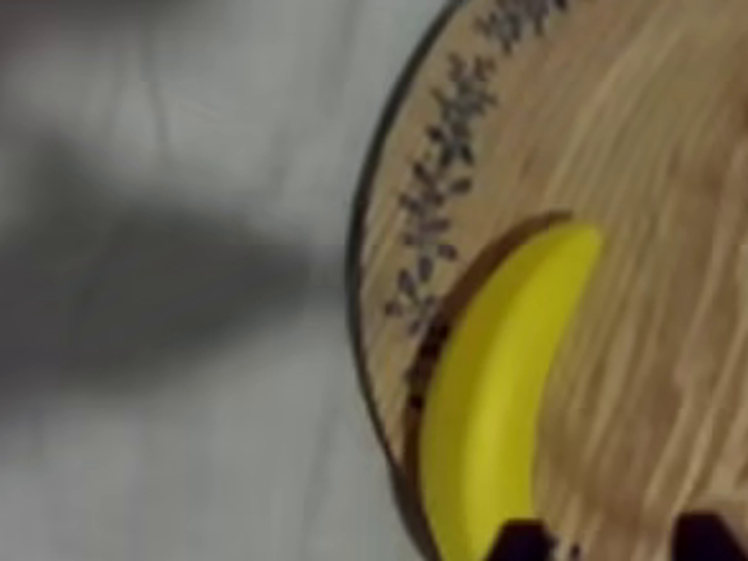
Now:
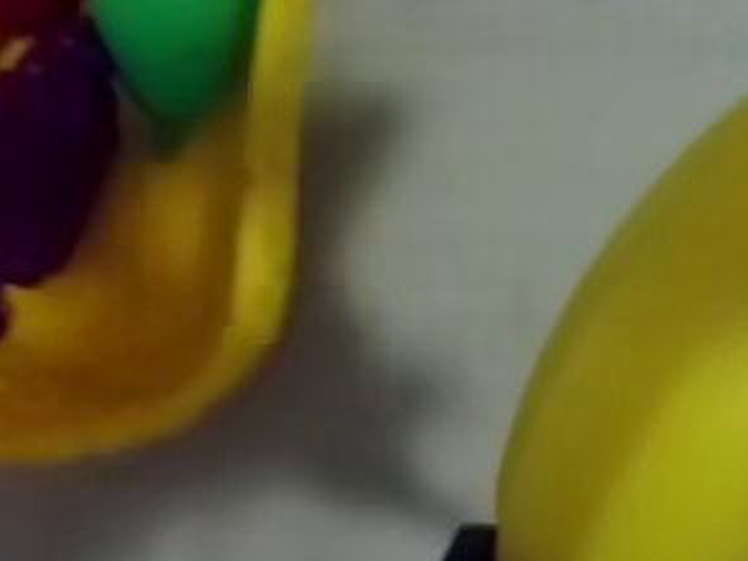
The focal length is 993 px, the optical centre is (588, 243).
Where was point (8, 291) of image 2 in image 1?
out of view
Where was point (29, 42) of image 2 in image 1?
out of view
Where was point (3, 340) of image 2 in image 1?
out of view
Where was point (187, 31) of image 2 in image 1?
out of view
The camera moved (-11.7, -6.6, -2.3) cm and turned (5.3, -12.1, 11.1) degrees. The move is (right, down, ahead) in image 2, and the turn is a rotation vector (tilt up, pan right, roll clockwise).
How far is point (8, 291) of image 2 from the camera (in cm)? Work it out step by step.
In image 1: out of view, so can't triangulate
Depth by eye ~ 32.3 cm
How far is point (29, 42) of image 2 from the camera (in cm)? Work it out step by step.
In image 1: out of view, so can't triangulate
Depth by eye ~ 32.1 cm
